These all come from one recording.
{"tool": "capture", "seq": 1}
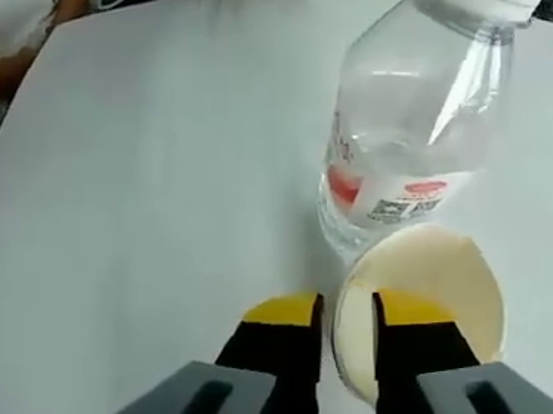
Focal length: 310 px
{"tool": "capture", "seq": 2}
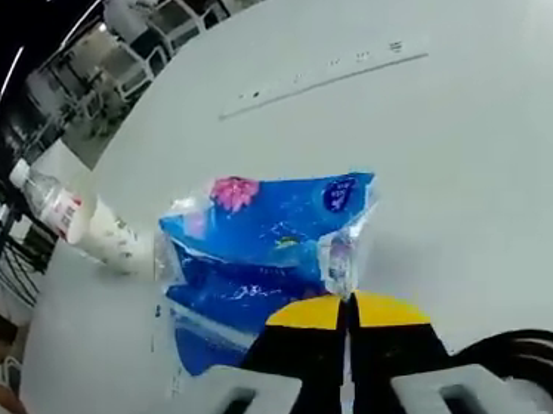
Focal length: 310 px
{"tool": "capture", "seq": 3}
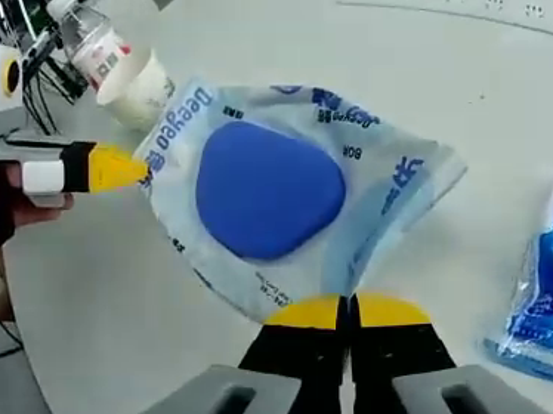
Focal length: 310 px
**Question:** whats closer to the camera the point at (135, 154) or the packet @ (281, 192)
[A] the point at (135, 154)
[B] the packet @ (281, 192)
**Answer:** [B]

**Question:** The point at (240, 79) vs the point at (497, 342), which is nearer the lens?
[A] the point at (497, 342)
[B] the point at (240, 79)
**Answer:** [A]

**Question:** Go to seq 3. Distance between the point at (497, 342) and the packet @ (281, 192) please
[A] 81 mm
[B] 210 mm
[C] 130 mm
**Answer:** [C]

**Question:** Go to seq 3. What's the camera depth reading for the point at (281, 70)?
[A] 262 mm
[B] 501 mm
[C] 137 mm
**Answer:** [A]

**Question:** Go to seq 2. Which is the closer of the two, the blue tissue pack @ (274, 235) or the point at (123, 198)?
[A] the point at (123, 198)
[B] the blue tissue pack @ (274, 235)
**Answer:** [B]

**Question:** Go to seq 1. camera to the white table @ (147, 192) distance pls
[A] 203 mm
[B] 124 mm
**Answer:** [A]

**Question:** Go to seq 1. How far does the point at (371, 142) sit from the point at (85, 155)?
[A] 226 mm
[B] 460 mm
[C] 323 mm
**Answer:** [A]

